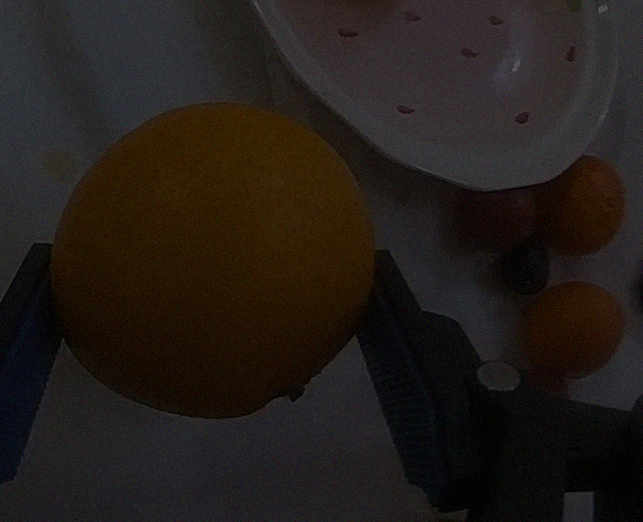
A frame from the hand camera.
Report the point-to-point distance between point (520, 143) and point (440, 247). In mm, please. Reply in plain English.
Point (520, 143) and point (440, 247) sit about 53 mm from each other.
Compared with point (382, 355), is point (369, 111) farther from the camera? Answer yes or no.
Yes.
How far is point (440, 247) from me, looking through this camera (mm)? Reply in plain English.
Point (440, 247) lies at roughly 221 mm from the camera.
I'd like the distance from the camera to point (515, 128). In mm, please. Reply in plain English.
The z-distance from the camera to point (515, 128) is 232 mm.
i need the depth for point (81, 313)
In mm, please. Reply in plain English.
Point (81, 313) lies at roughly 93 mm from the camera.
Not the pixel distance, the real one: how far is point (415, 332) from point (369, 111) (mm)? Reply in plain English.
Taking depth into account, point (415, 332) and point (369, 111) are 122 mm apart.
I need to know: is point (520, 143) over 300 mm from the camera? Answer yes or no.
No.
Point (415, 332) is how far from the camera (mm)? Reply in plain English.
In this image, the depth of point (415, 332) is roughly 96 mm.
